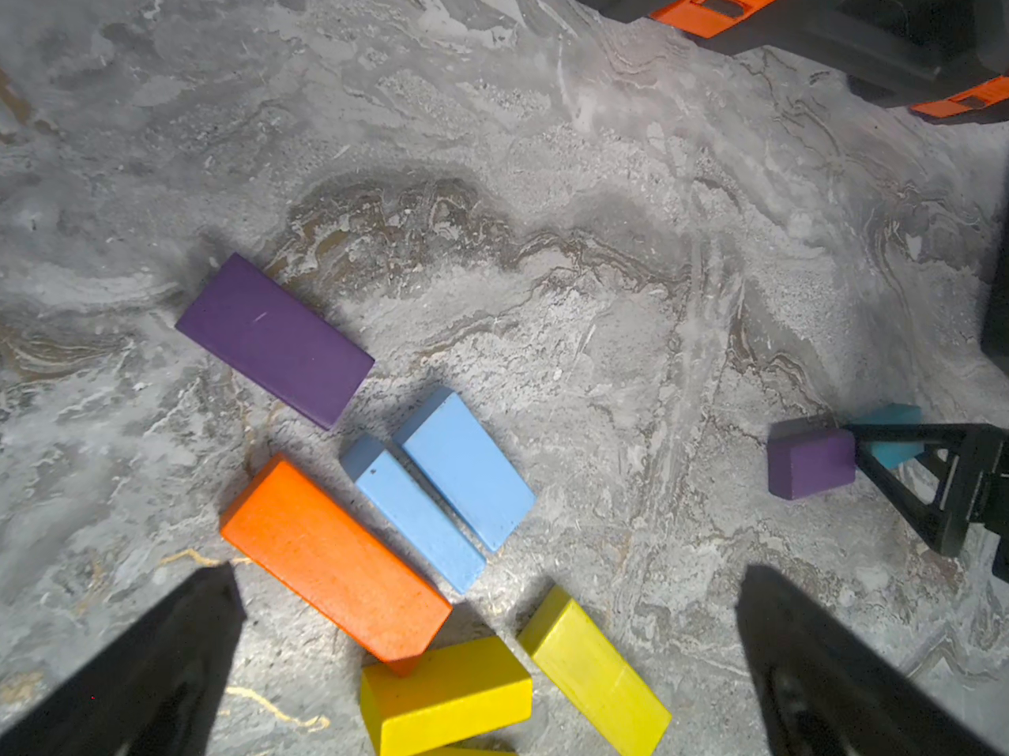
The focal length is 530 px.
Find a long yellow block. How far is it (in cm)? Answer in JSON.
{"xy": [565, 642], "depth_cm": 23.1}
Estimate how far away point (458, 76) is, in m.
0.229
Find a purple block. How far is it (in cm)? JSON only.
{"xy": [249, 322], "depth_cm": 17.6}
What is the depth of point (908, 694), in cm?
6.5
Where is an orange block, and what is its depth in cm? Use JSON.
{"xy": [286, 524], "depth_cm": 18.0}
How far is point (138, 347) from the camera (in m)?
0.175
